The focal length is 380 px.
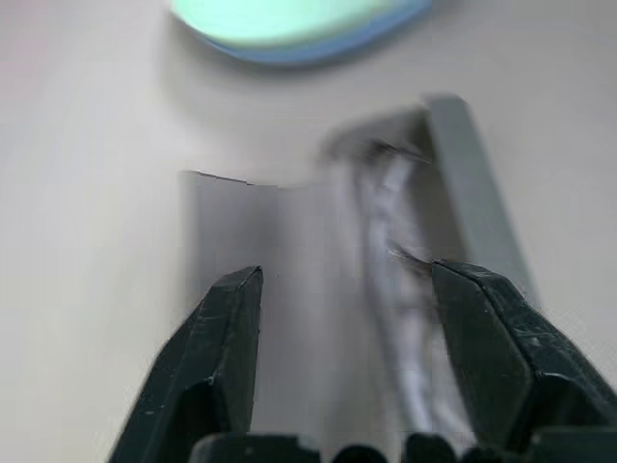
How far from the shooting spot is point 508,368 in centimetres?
6.5

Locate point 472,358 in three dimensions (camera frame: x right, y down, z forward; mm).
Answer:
(33, 25, 75)

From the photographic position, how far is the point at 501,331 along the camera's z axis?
0.067 m

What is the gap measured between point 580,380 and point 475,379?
0.062 feet

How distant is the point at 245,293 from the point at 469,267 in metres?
0.052

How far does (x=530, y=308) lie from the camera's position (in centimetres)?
7.1

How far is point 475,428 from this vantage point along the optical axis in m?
0.073

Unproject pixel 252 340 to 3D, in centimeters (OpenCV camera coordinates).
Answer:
(-1.2, 2.3, 8.1)

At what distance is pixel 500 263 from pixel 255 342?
0.072 metres

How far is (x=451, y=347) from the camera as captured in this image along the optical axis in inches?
3.35

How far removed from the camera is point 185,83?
0.644ft

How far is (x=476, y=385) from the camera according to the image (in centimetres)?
7.3

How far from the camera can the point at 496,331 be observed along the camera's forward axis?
0.224 ft

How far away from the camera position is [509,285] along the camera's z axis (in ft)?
0.252

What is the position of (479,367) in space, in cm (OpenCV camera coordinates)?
(3.3, 2.6, 7.3)

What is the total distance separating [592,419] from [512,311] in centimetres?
2.0
